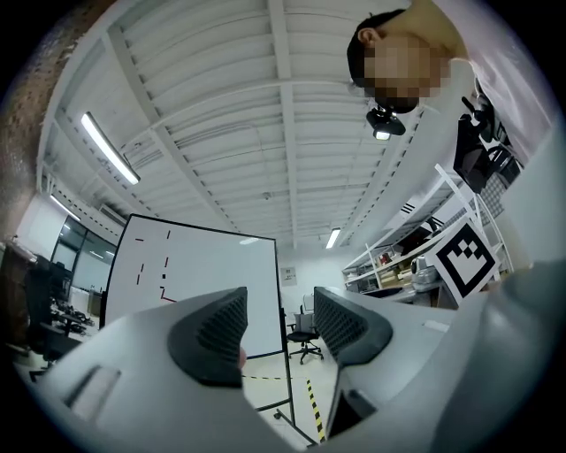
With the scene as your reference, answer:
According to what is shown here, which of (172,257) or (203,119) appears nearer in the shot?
(172,257)

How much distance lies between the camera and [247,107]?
114.8 cm

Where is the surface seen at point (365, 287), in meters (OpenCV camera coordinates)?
(2.554, 1.901, 3.496)

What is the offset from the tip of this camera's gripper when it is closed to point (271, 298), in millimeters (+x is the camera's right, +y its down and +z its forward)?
(-92, 490, 802)

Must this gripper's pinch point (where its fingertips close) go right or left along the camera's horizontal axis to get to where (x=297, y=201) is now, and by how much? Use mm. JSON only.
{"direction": "right", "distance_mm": 297}

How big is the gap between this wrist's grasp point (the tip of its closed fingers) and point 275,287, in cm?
96.4

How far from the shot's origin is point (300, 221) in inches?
130.92

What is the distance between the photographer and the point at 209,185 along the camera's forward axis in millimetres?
2040

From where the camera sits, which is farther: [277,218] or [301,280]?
[301,280]

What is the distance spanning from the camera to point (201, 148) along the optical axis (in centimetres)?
146.9

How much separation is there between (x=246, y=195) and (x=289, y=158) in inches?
44.39

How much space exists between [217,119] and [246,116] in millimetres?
332

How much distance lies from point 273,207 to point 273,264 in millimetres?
1832

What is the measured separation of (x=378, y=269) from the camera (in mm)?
2103

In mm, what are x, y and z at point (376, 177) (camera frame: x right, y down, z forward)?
(1711, -874, 2066)

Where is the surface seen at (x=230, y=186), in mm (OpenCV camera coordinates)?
(-877, -660, 2122)

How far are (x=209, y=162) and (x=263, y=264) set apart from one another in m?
1.646

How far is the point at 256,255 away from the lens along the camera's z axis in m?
1.026

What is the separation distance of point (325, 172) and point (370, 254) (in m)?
1.860

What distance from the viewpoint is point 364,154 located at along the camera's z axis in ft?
5.719

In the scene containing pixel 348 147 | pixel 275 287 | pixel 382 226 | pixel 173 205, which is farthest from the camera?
pixel 382 226

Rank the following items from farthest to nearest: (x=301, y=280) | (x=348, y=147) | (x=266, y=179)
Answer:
(x=301, y=280), (x=266, y=179), (x=348, y=147)

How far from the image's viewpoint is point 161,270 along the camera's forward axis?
64.2 centimetres

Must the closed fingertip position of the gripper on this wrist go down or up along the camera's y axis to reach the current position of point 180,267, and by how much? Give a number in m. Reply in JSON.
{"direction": "down", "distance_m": 0.219}

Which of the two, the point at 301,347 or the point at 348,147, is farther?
the point at 301,347

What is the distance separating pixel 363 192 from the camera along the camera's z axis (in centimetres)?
252.9

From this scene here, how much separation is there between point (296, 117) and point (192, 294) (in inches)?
75.81
